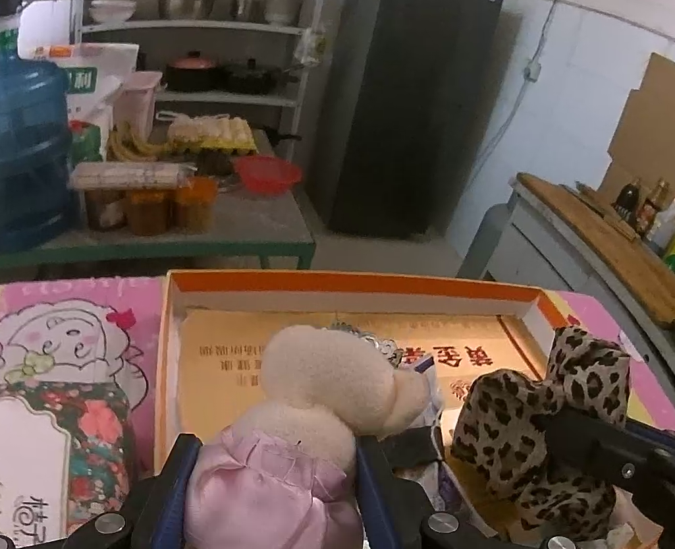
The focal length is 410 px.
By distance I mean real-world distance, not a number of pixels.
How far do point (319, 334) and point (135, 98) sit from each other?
121.5 centimetres

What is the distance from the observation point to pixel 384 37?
1477 mm

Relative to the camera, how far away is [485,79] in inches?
68.84

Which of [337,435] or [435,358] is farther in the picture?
[435,358]

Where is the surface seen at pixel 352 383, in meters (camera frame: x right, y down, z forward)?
(0.005, 0.033, 0.120)

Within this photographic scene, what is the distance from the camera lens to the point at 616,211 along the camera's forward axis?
1.116 m

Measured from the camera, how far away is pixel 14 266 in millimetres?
687

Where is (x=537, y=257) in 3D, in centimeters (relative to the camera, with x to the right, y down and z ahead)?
(55.2, -6.5, 103.2)

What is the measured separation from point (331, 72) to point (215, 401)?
202.3 centimetres

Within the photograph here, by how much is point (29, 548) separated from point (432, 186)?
6.928ft

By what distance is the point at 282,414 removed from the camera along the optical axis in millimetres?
111

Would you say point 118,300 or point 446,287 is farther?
point 446,287

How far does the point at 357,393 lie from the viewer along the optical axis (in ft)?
0.390

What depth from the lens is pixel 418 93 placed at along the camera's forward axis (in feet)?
5.510

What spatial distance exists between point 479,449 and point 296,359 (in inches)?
3.25

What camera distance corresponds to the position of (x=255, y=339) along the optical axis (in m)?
0.240

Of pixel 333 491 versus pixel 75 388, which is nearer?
pixel 333 491

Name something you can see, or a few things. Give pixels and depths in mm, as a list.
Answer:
- pink satin skirt [282, 482]: 94 mm
